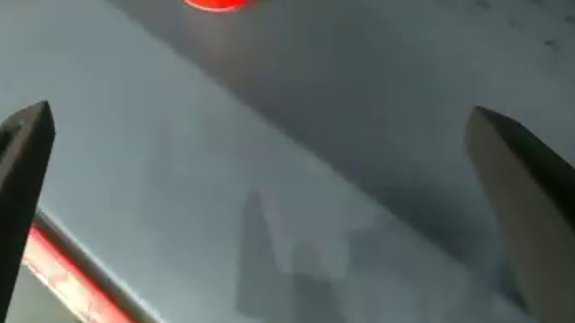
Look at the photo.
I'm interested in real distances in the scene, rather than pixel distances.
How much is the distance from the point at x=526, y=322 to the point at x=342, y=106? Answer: 17 cm
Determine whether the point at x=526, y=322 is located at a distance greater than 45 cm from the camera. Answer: no
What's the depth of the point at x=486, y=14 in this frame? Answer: 37 cm
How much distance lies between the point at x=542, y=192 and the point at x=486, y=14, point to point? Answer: 30 cm
